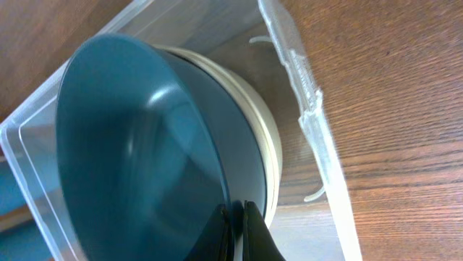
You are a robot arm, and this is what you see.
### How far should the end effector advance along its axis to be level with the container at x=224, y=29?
5.9 in or so.

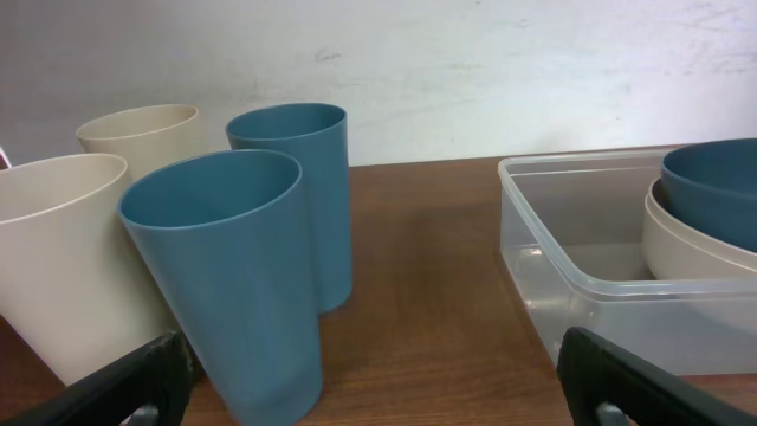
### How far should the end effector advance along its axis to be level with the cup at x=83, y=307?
4.3 in or so.

